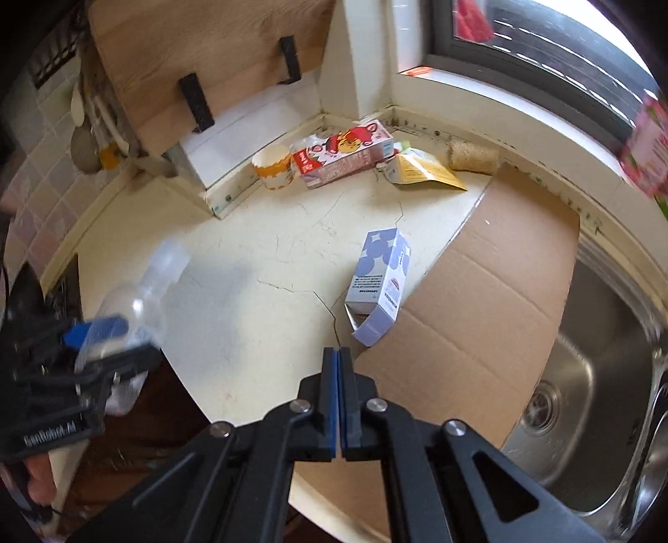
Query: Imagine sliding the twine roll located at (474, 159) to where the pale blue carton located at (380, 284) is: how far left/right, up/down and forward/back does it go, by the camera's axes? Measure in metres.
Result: 0.169 left, 0.186 down, 0.096 back
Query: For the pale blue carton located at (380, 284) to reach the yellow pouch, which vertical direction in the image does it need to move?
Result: up
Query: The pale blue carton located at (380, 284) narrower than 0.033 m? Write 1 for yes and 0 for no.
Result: 0
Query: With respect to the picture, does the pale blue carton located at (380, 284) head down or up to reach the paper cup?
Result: up
